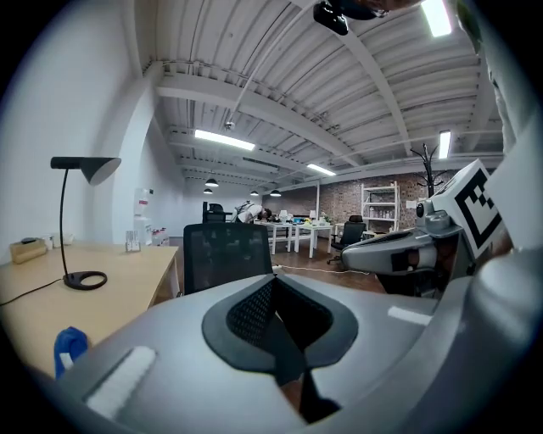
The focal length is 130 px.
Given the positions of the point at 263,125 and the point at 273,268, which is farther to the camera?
the point at 263,125

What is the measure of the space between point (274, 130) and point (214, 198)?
349.5 cm

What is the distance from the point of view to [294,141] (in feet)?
10.448

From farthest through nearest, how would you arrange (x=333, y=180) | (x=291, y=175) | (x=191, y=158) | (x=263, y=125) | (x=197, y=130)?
(x=291, y=175), (x=333, y=180), (x=191, y=158), (x=263, y=125), (x=197, y=130)

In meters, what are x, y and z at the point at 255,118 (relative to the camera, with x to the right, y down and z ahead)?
(-0.341, -2.006, 2.304)

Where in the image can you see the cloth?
[71,346]

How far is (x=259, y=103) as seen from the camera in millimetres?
1658

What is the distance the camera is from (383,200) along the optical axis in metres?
3.121

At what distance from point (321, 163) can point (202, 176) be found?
457.8 cm

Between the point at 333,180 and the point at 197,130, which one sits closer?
the point at 197,130

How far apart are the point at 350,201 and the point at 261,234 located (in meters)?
4.487

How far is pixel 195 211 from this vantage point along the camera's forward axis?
4633mm

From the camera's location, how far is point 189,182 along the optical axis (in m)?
4.562

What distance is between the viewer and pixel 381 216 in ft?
9.534

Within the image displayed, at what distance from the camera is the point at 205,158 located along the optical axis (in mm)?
4185

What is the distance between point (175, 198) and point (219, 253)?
4.587 meters

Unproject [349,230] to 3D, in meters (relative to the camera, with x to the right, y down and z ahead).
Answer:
(1.743, 0.362, 2.608)

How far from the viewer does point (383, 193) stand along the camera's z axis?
3.122 meters
